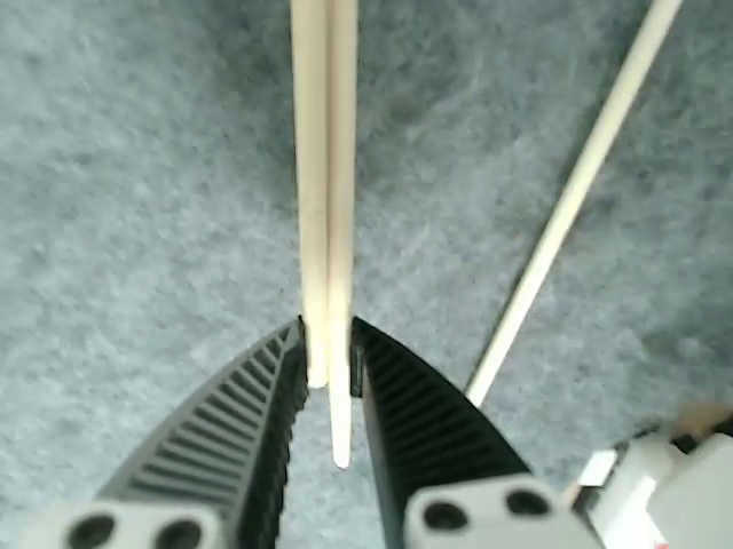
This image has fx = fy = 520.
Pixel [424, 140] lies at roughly 137 mm from the camera.
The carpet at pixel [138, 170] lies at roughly 134 mm from the camera.
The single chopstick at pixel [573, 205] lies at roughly 148 mm from the camera.
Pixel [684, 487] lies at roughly 174 mm from the camera.
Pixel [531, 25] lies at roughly 125 mm from the camera.
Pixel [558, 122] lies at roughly 138 mm from the camera.
